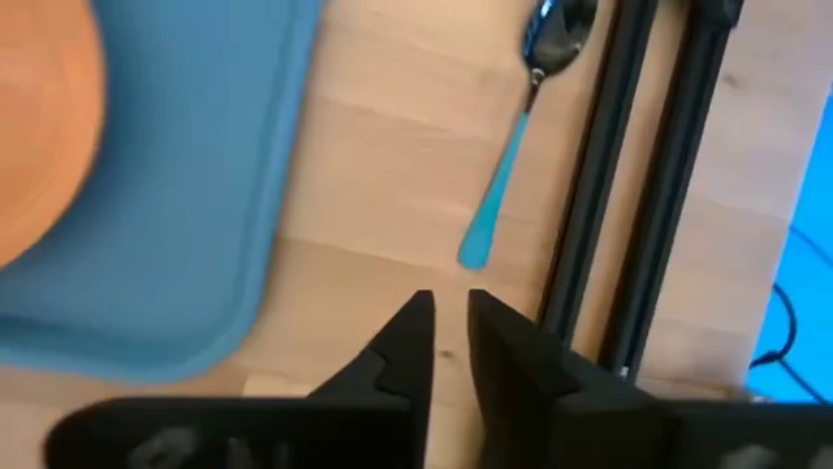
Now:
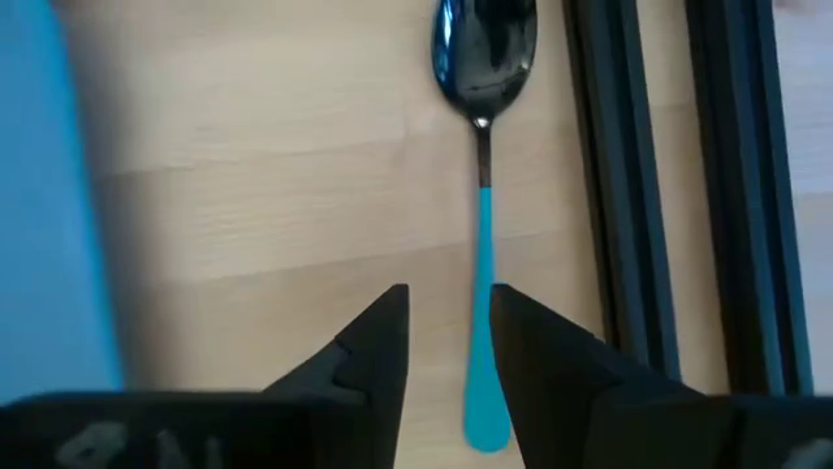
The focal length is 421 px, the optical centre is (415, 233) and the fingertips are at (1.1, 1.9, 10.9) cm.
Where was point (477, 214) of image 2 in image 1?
[514, 129]
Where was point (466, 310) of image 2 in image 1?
[482, 191]
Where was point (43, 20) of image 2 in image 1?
out of view
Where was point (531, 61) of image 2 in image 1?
[581, 48]
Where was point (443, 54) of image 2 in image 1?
[534, 24]
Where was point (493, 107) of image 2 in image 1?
[549, 70]
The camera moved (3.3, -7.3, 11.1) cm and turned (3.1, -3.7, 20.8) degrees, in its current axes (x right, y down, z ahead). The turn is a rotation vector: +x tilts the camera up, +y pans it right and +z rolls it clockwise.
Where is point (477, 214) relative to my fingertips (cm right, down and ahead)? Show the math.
Same point in image 1: (514, 129)
Lens distortion: small
With the camera's turn undone = (514, 129) rotated by (-3.1, 3.7, -20.8) degrees = (501, 118)
Parallax in y = 118 - 214 = -96 px
Pixels from centre = 118 - 233 = -115 px
Depth = (focal length * move down - pixels from centre * move ahead) / parallax = (421 * (-7.3) - (-115) * 11.1) / (-96) = (-3073.3 - (-1276.5)) / (-96) = -1796.8 / (-96) = 18.7 cm
Right of the camera = (x - centre x) * depth / focal length = (477 - 415) * 18.7 / 421 = 2.8 cm
Down from the camera = (y - centre y) * depth / focal length = (214 - 233) * 18.7 / 421 = -0.8 cm
From the fingertips = (right, down, depth) - fingertips = (2.8, -0.8, 18.7) - (1.1, 1.9, 10.9) = (1.7, -2.7, 7.8) cm
Would the fingertips close on that exact spot? no
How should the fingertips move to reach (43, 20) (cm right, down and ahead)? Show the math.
Same point in image 1: out of view, so can't triangulate
Estimated depth: about 15.2 cm
Right of the camera: about -13.6 cm
Down from the camera: about -7.8 cm
From the fingertips = (right, down, depth) - fingertips = (-13.6, -7.8, 15.2) - (1.1, 1.9, 10.9) = (-14.7, -9.7, 4.3) cm
Would the fingertips close on that exact spot? no
